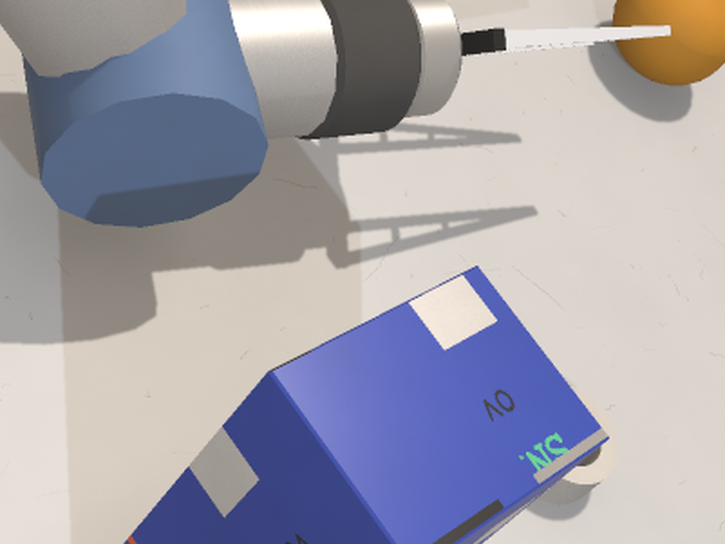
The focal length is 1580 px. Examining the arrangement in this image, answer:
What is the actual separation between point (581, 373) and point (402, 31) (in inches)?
7.47

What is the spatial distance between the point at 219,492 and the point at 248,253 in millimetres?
216

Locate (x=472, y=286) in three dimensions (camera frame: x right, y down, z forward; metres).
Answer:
(0.034, 0.004, 0.487)

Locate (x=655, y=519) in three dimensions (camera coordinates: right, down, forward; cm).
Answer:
(12.9, 10.9, 69.7)

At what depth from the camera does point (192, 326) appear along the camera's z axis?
2.093 ft

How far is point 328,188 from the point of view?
715 millimetres

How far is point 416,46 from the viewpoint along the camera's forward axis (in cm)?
63.8

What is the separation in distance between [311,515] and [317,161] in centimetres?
30.4

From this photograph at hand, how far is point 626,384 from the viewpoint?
736 mm

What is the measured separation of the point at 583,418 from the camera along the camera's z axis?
1.570ft

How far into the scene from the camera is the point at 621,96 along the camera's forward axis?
0.86 metres

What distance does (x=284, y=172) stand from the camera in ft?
2.32

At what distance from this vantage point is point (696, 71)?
0.85 metres

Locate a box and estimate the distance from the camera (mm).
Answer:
(346, 487), 427 mm
